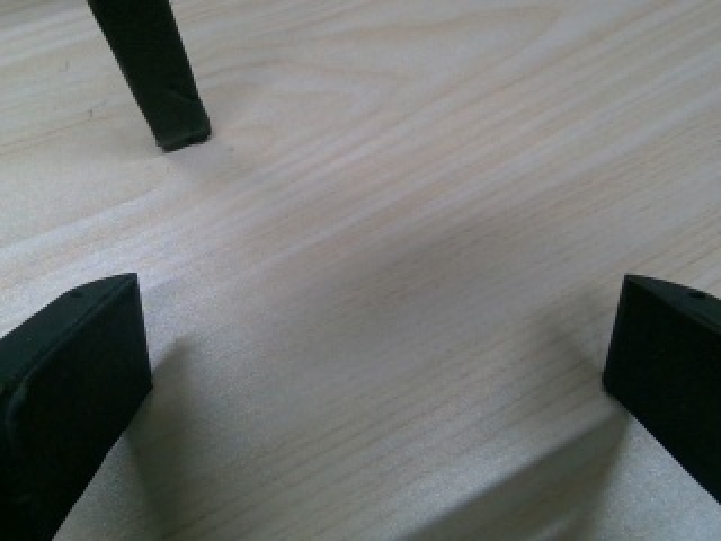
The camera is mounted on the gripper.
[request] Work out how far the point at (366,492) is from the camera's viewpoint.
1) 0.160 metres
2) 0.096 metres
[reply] 2) 0.096 metres
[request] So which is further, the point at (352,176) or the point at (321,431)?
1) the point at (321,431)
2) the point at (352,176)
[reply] 2) the point at (352,176)
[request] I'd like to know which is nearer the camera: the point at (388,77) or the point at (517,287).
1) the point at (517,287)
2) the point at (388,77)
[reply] 1) the point at (517,287)
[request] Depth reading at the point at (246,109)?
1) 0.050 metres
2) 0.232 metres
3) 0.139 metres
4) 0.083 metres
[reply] 3) 0.139 metres
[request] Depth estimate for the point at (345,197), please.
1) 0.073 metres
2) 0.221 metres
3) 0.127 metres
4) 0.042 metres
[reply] 3) 0.127 metres
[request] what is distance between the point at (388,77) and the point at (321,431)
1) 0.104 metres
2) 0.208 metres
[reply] 1) 0.104 metres
